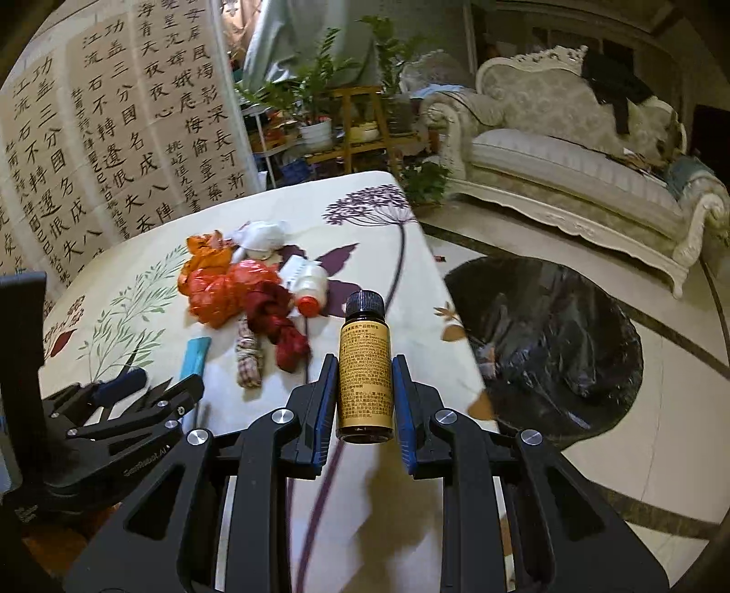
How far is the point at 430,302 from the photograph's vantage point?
0.685 ft

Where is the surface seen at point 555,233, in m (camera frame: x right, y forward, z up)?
(1.067, 1.301, 0.343)

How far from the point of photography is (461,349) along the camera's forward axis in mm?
174

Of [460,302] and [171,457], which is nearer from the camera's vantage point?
[171,457]

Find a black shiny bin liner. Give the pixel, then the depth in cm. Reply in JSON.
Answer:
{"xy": [548, 342], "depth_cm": 31.4}

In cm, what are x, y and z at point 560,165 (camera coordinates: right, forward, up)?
(94.4, 101.6, 62.7)

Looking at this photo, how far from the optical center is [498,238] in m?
1.33

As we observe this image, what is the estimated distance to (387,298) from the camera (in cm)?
22.0

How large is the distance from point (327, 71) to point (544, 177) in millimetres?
1162

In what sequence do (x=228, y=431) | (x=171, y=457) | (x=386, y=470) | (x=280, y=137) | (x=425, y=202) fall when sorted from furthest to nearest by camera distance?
(x=425, y=202), (x=280, y=137), (x=228, y=431), (x=386, y=470), (x=171, y=457)

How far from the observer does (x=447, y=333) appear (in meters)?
0.18

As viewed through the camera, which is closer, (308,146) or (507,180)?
(308,146)

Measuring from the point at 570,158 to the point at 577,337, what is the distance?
124.0 cm

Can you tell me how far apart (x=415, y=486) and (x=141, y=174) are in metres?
1.12

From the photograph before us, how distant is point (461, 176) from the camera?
1469 mm

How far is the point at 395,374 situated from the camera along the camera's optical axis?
0.11m

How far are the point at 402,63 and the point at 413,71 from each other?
1.92 meters

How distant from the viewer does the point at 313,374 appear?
17.7cm
